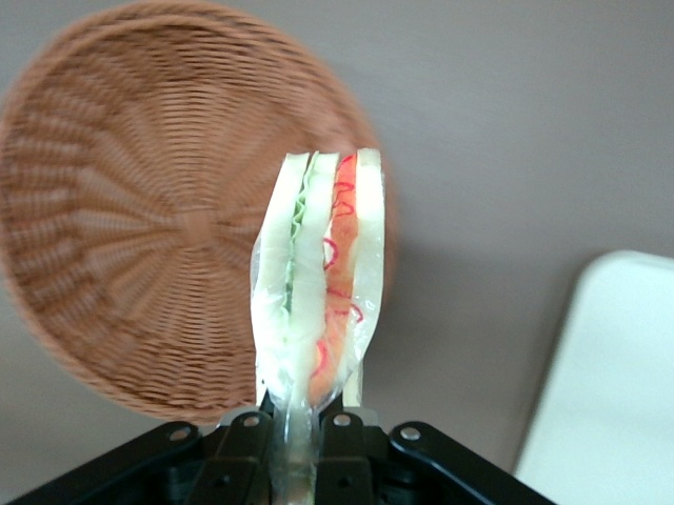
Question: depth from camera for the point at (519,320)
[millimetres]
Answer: About 325 millimetres from the camera.

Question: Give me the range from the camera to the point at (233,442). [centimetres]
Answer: Approximately 10.7 centimetres.

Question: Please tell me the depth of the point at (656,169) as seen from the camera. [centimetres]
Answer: 29.5 centimetres or so.

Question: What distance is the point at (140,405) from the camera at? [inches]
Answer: Looks like 12.2 inches.

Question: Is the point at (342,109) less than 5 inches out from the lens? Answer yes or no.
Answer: no

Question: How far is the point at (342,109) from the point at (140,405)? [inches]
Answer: roughly 10.4 inches

